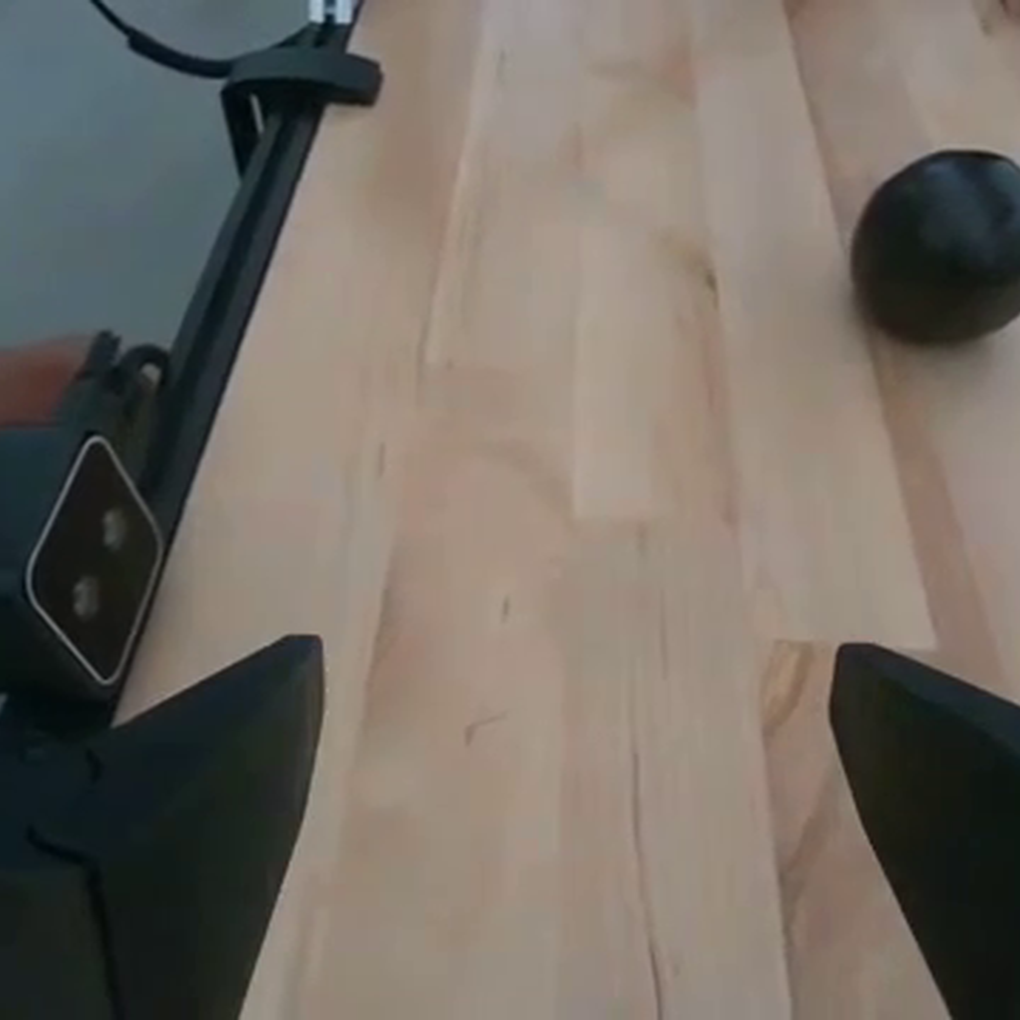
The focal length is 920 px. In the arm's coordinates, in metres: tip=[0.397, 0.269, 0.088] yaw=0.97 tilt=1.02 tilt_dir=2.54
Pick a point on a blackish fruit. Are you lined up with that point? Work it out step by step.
Blackish fruit: at (959, 230)
Spot straight below the gripper: (560, 908)
Error right in the image ≈ 0.117 m
Error up in the image ≈ 0.174 m
Image right, in the arm's axes = (cos(yaw), sin(yaw)) = (cos(0.97), sin(0.97)) = (0.565, 0.825)
Image up, in the arm's axes = (-sin(yaw), cos(yaw)) = (-0.825, 0.565)
Move = error right × image right + error up × image up = 0.117 × (0.565, 0.825) + 0.174 × (-0.825, 0.565) = (-0.077, 0.195) m
Target = tip + move = (0.397, 0.269) + (-0.077, 0.195) = (0.320, 0.464) m
Length of the move = √((-0.077)² + 0.195²) = 0.210 m
Lined up (within 0.02 m)? 0.210 ≥ 0.02, so no
